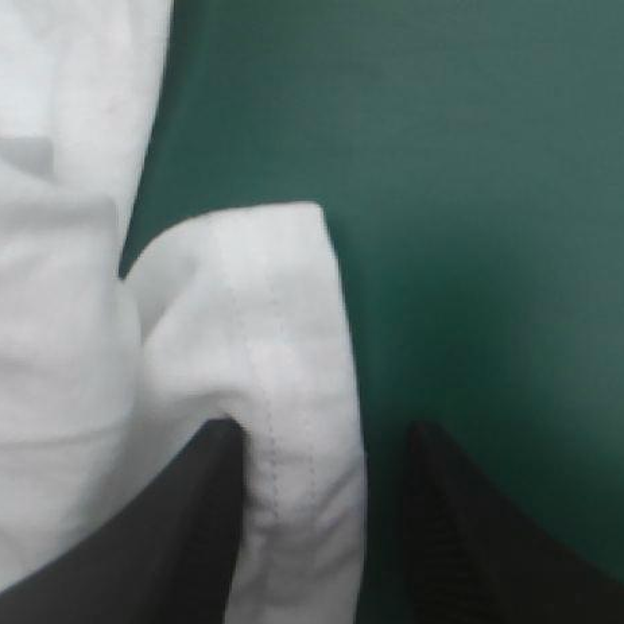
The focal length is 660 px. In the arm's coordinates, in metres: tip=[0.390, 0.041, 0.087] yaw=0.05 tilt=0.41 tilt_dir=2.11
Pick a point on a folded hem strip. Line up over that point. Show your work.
Folded hem strip: at (290, 349)
Spot straight below the gripper: (322, 467)
Gap right in the image ≈ -0.004 m
Gap up in the image ≈ 0.022 m
Image right, in the arm's axes = (cos(yaw), sin(yaw)) = (cos(0.05), sin(0.05)) = (0.999, 0.050)
Image up, in the arm's axes = (-sin(yaw), cos(yaw)) = (-0.050, 0.999)
Move = gap right · image right + gap up · image up = -0.004 · (0.999, 0.050) + 0.022 · (-0.050, 0.999) = (-0.005, 0.022) m
Goal = tip + move = (0.390, 0.041) + (-0.005, 0.022) = (0.385, 0.063) m
Distance to move = √((-0.005)² + 0.022²) = 0.023 m
Lined up to begin with (within 0.02 m)? 0.023 ≥ 0.02, so no
